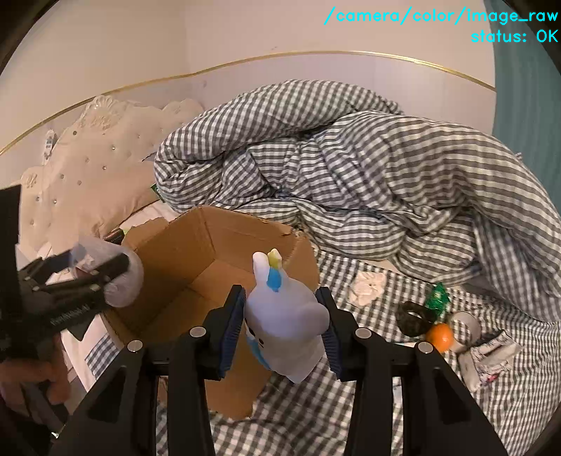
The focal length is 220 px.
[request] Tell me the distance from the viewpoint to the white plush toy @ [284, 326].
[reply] about 8.6 cm
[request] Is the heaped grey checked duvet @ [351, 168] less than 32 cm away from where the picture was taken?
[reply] no
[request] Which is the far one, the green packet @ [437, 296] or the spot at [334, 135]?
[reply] the spot at [334, 135]
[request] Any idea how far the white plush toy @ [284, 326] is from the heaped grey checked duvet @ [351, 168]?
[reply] about 39.0 cm
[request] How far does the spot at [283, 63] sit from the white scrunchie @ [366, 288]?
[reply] about 130.8 cm
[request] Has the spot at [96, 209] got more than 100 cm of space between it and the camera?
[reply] no
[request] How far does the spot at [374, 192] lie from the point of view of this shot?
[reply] about 39.0 cm
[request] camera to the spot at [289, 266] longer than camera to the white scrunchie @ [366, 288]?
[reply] no
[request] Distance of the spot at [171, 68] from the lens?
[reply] about 109.4 cm
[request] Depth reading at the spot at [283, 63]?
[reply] about 100.8 cm
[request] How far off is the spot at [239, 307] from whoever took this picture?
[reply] about 10.1 cm
